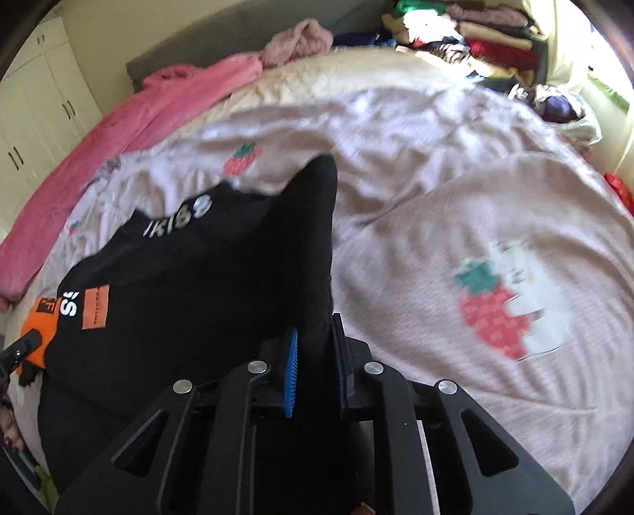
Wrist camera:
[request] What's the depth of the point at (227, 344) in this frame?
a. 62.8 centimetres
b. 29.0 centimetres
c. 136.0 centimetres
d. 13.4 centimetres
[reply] d
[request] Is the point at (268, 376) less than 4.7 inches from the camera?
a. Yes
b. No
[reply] a
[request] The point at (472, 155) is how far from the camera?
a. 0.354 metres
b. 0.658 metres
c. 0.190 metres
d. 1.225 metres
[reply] c
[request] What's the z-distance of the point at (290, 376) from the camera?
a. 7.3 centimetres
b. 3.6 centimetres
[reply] a
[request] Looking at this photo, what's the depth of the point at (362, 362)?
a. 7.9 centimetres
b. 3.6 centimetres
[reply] a
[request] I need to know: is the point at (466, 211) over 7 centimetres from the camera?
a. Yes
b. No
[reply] a
